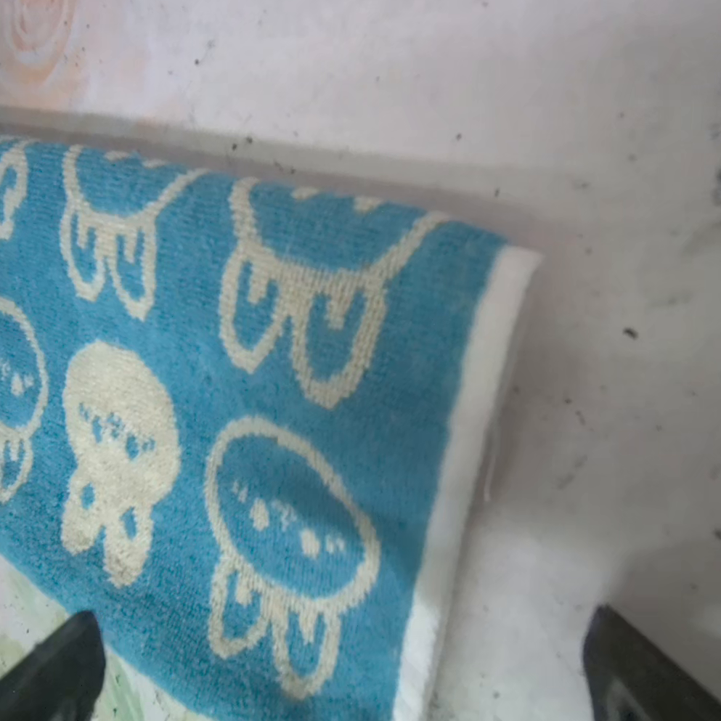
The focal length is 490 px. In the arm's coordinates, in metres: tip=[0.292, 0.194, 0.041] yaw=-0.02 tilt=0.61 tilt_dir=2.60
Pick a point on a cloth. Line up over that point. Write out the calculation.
Cloth: at (187, 319)
Spot straight below the gripper: (373, 592)
Error right in the image ≈ -0.047 m
Error up in the image ≈ 0.054 m
Image right, in the arm's axes = (cos(yaw), sin(yaw)) = (cos(-0.02), sin(-0.02)) = (1.000, -0.020)
Image up, in the arm's axes = (-sin(yaw), cos(yaw)) = (0.020, 1.000)
Move = error right · image right + error up · image up = -0.047 · (1.000, -0.020) + 0.054 · (0.020, 1.000) = (-0.046, 0.055) m
New position = tip + move = (0.292, 0.194) + (-0.046, 0.055) = (0.246, 0.249) m
Length of the move = √((-0.046)² + 0.055²) = 0.072 m
Lined up to begin with (within 0.02 m)? 0.072 ≥ 0.02, so no
